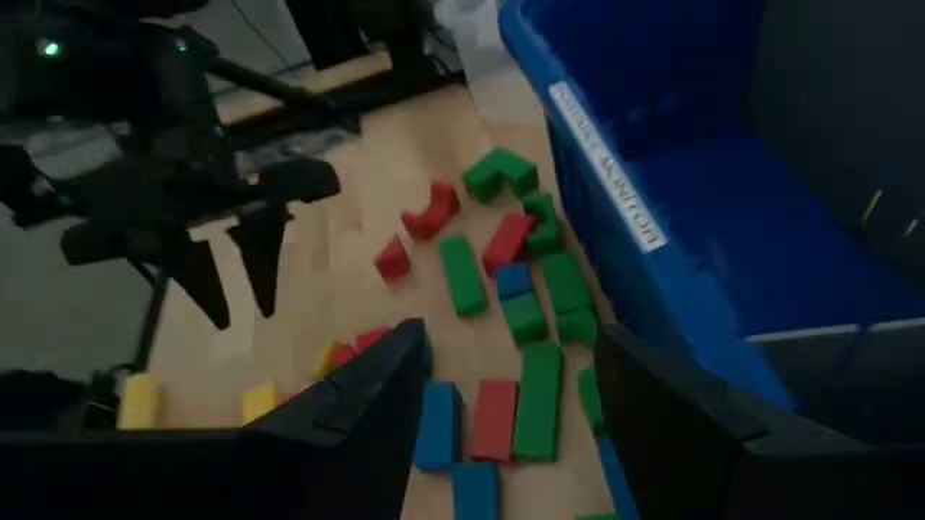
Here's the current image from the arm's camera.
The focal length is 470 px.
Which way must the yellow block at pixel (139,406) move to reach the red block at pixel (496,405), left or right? right
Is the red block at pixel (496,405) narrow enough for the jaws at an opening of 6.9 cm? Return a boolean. true
